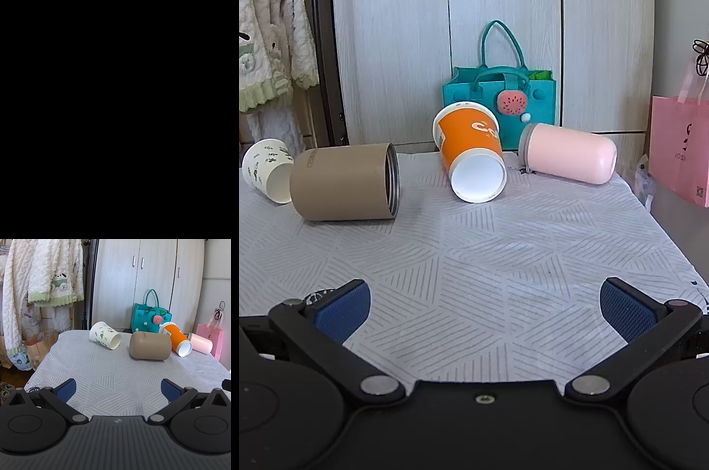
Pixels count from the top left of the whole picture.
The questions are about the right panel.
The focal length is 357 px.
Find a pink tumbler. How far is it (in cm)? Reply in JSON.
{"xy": [569, 153], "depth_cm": 40.1}
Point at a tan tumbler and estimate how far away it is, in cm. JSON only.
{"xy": [345, 183], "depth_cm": 30.4}
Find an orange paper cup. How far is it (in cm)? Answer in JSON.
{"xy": [471, 152], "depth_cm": 35.0}
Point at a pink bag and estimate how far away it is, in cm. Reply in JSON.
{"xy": [689, 149], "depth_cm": 82.2}
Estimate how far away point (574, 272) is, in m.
0.268
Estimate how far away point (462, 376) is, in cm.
18.7
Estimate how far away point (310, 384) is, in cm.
5.2
